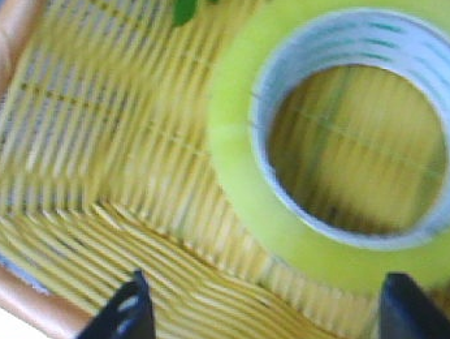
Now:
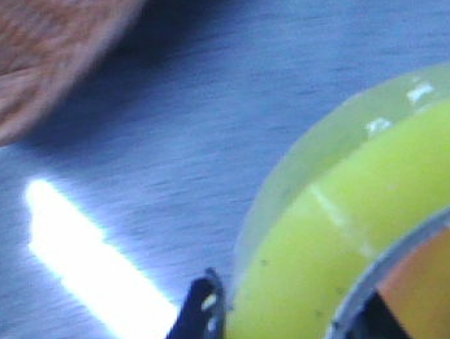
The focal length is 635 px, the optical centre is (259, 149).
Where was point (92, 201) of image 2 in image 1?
out of view
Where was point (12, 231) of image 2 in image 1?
out of view
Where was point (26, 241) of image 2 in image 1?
out of view
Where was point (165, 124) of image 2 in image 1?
out of view
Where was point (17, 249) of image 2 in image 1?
out of view
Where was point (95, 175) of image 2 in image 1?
out of view
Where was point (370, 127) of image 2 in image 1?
moved
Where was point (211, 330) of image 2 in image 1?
on the gripper
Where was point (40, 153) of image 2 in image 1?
out of view
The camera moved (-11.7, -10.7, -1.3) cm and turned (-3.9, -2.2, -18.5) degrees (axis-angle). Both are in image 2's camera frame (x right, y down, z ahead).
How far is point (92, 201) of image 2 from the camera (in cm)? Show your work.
Match in image 1: out of view, so can't triangulate
Depth by eye ~ 30.3 cm
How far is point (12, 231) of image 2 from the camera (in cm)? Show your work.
Match in image 1: out of view, so can't triangulate
Depth by eye ~ 30.2 cm
